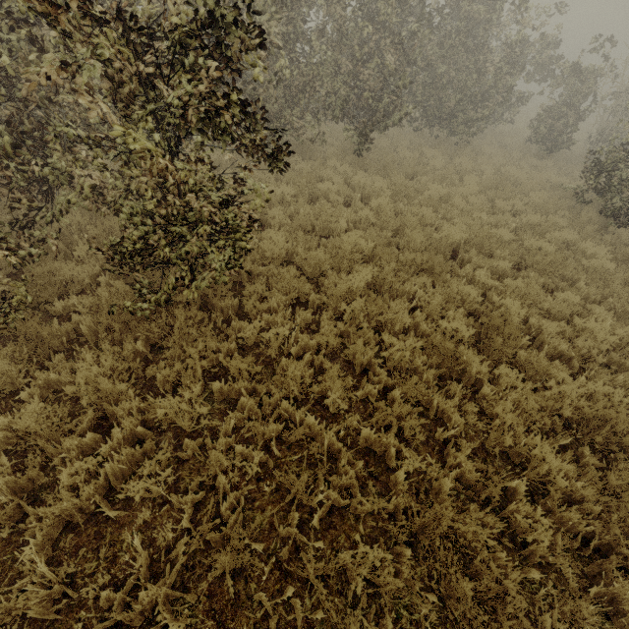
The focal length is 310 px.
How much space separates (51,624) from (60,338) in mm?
3065

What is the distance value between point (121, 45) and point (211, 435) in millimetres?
3715

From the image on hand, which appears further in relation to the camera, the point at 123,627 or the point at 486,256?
the point at 486,256

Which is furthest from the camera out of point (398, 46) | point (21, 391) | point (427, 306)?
point (398, 46)

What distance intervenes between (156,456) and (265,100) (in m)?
10.3

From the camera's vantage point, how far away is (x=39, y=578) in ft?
8.16

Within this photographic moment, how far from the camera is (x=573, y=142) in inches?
561

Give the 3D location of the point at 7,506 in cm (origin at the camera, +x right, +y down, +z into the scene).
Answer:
(-268, 168, 275)

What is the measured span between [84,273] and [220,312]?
2213 mm

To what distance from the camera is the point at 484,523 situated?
10.6 feet

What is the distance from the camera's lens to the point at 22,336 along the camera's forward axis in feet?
12.3

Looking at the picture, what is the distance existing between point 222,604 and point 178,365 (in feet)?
7.53

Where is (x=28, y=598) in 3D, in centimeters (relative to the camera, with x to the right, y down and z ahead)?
(-214, 212, 235)

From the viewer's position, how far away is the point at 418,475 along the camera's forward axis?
3699 millimetres

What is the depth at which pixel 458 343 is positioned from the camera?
521 cm

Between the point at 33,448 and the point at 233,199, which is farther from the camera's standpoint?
the point at 233,199

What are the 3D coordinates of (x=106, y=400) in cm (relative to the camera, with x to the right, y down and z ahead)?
(-236, 98, 357)

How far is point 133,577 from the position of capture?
259 cm

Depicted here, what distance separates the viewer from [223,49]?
8.08 ft

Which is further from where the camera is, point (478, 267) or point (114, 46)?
point (478, 267)

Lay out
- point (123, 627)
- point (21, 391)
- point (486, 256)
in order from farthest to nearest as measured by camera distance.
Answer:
point (486, 256) > point (21, 391) > point (123, 627)

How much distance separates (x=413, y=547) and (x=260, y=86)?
37.3 feet

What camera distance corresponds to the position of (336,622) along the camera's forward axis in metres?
2.69
